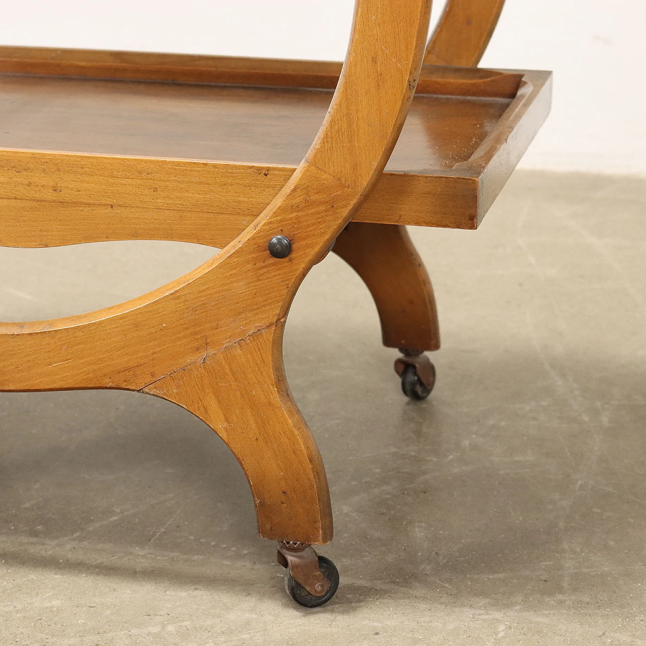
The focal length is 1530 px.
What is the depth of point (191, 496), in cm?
99.4
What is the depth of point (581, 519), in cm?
96.8
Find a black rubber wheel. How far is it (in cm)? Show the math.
Position in the image: (306, 595)
Endpoints: (292, 598), (338, 572)
Size in the image = sqrt((338 - 292)**2 + (598 - 572)**2) = 53 px
Physical size ~ 3.0 cm
Depth = focal length * physical size / size in the image = 1530 * 3.0 / 53 = 86.6 cm
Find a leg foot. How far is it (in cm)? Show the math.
Position in the image: (260, 432)
Endpoints: (216, 353), (320, 542)
Size in the image = sqrt((320 - 216)**2 + (542 - 353)**2) = 216 px
Physical size ~ 12.1 cm
Depth = focal length * physical size / size in the image = 1530 * 12.1 / 216 = 85.7 cm
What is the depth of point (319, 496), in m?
0.86
